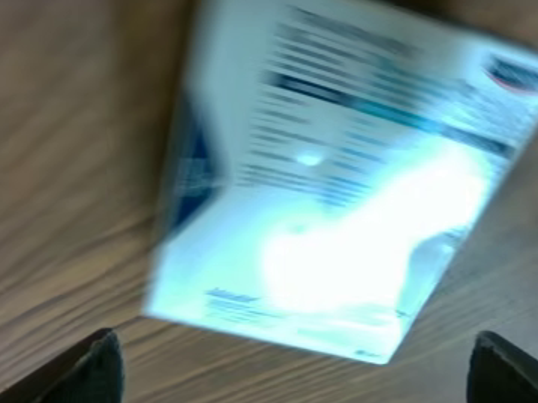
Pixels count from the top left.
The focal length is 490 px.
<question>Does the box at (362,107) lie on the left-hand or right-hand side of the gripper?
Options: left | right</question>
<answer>right</answer>
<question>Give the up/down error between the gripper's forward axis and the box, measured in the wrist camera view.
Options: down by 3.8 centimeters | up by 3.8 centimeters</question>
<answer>up by 3.8 centimeters</answer>
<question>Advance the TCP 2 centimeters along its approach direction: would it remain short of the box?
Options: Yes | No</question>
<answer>Yes</answer>
